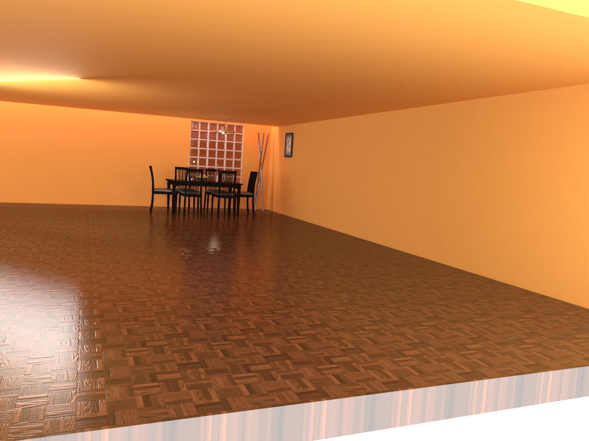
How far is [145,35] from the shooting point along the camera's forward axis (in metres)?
3.26

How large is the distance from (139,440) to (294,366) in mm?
823

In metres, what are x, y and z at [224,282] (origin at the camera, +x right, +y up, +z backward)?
(-0.55, -0.49, -4.01)

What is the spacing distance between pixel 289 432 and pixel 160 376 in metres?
0.61

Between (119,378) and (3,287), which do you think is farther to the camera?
(3,287)

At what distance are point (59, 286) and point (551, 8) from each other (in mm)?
3397

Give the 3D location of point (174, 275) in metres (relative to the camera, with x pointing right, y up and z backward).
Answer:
(-0.98, -0.45, -4.16)

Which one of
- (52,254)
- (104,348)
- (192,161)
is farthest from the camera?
(192,161)

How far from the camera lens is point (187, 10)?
265 cm

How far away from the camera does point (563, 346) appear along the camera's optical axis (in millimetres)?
2957

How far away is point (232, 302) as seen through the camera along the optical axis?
3460 mm

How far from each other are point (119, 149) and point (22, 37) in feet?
20.3

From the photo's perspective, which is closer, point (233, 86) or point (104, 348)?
point (104, 348)

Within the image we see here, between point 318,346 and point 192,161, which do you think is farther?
point 192,161

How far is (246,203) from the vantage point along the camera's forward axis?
10619 mm

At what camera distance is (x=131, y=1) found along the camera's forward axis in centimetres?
255

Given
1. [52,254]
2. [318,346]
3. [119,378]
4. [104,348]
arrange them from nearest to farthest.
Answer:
1. [119,378]
2. [104,348]
3. [318,346]
4. [52,254]

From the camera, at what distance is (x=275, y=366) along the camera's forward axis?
2.40 meters

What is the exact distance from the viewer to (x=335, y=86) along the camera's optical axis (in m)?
4.80

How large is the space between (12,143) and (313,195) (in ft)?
17.5

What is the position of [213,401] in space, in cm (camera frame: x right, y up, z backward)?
(-32, -72, -202)

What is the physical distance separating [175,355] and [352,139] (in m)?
5.43

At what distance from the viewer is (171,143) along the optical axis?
990cm
